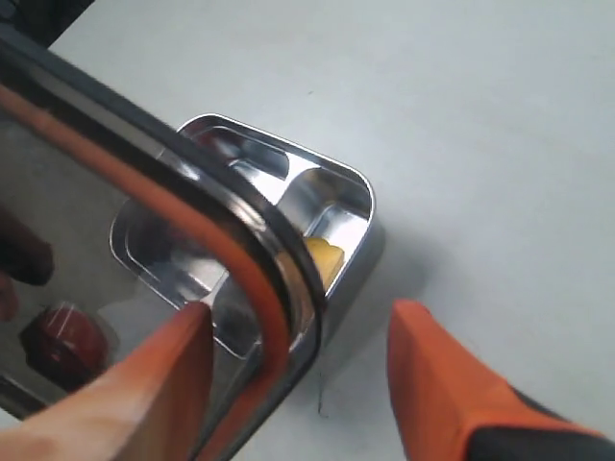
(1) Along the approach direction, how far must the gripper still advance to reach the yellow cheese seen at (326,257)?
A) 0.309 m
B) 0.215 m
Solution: B
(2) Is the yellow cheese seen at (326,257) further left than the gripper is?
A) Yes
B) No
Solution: B
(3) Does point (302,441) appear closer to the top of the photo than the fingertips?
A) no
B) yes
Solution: A
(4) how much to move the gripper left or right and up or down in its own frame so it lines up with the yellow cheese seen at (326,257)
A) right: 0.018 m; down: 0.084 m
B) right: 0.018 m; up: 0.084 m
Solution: A
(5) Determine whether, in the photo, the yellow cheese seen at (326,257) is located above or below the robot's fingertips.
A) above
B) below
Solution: A
